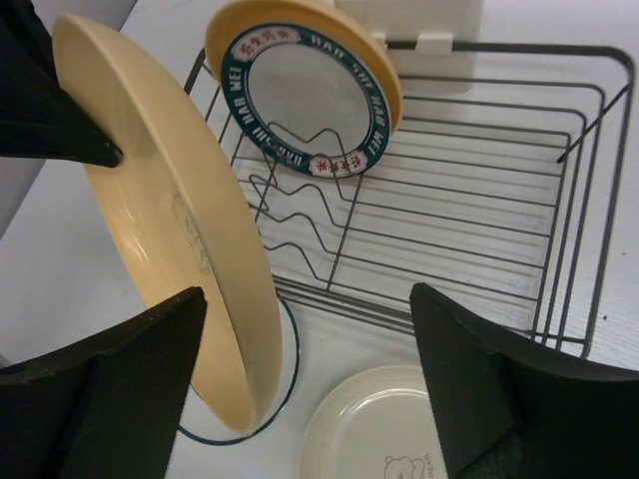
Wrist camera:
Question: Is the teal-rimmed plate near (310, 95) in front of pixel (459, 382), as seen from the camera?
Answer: no

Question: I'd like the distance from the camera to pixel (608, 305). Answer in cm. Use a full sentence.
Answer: The range from the camera to pixel (608, 305) is 33.9 cm.

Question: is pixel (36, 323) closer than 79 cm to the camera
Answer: yes

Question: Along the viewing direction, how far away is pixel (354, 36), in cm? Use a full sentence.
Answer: The depth of pixel (354, 36) is 30.1 cm.

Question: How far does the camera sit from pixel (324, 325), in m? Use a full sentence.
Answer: From the viewpoint of this photo, pixel (324, 325) is 0.414 m away.

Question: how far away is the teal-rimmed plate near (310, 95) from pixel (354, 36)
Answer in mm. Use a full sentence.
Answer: Pixel (354, 36) and the teal-rimmed plate near (310, 95) are 87 mm apart.

